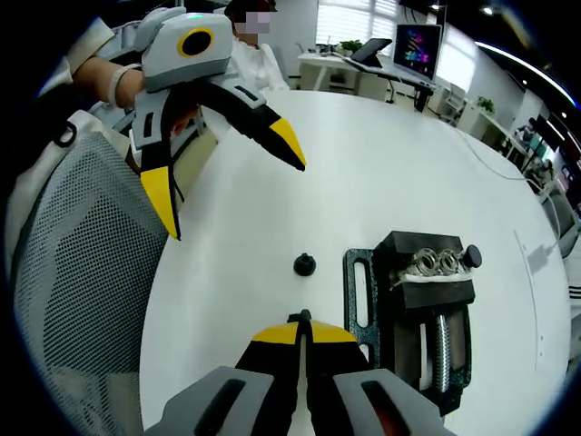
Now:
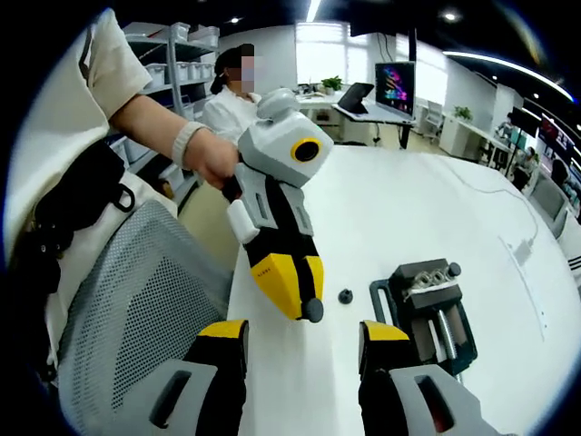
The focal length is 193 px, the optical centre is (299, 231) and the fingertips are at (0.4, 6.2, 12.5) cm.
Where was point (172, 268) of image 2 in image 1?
[109, 209]
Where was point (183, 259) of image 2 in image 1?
[122, 200]
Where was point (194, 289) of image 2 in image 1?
[132, 235]
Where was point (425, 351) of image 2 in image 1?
[405, 372]
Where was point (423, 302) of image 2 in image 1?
[419, 298]
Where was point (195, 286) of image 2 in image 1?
[133, 232]
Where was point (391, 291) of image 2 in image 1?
[374, 269]
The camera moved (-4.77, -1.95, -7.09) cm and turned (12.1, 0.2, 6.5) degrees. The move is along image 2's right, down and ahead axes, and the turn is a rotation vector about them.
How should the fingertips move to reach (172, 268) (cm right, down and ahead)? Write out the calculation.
Same point in image 1: (109, 209)
Lens distortion: too large to triangulate
Depth by eye ≈ 19.3 cm
Right of the camera ≈ -15.3 cm
Down from the camera ≈ 4.4 cm
Offset = (right, down, depth) - fingertips = (-15.3, 4.4, 19.3) - (0.4, 6.2, 12.5) = (-15.7, -1.8, 6.8) cm
Would the fingertips close on that exact spot? no
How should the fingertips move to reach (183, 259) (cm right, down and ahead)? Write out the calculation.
Same point in image 1: (122, 200)
Lens distortion: too large to triangulate
Depth by eye ≈ 20.7 cm
Right of the camera ≈ -14.4 cm
Down from the camera ≈ 3.5 cm
Offset = (right, down, depth) - fingertips = (-14.4, 3.5, 20.7) - (0.4, 6.2, 12.5) = (-14.8, -2.7, 8.2) cm
Would the fingertips close on that exact spot? no
